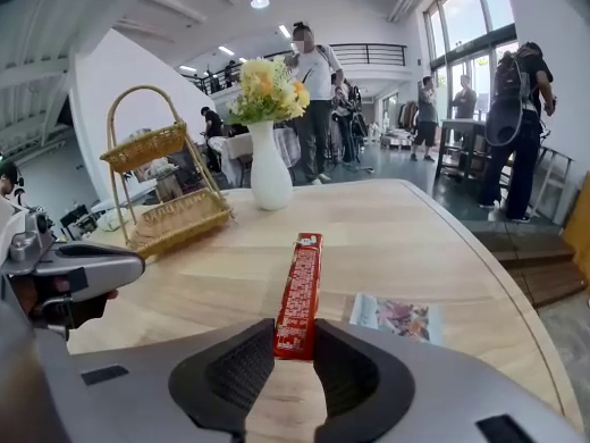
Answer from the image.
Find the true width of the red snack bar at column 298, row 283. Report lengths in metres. 0.025 m
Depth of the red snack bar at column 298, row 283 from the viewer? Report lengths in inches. 5.0 in
